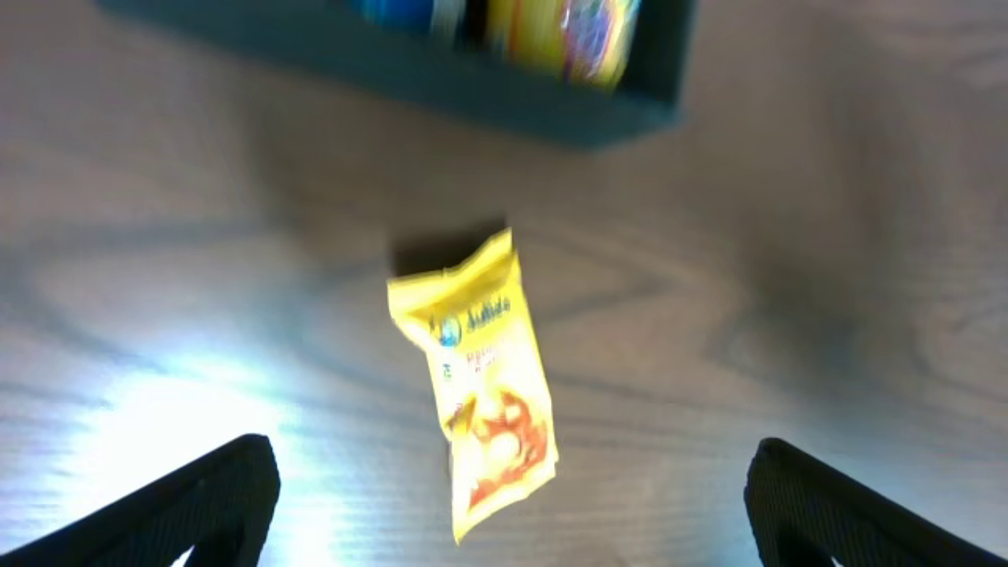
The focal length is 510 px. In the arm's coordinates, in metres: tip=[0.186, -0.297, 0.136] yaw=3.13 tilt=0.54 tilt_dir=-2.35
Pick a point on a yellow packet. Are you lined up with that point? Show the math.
Yellow packet: pixel (457, 306)
Going straight down, the gripper lands at: (380, 336)
Error right in the picture ≈ 0.028 m
Error up in the picture ≈ 0.015 m
Picture right, in the arm's axes = (cos(yaw), sin(yaw)) = (cos(3.13), sin(3.13)) = (-1.000, 0.012)
Picture up, in the arm's axes = (-sin(yaw), cos(yaw)) = (-0.012, -1.000)
Move = error right × picture right + error up × picture up = 0.028 × (-1.000, 0.012) + 0.015 × (-0.012, -1.000) = (-0.028, -0.015) m
Goal = tip + move = (0.186, -0.297) + (-0.028, -0.015) = (0.158, -0.312) m
Length of the move = √((-0.028)² + (-0.015)²) = 0.032 m
Lined up (within 0.02 m)? 0.032 ≥ 0.02, so no
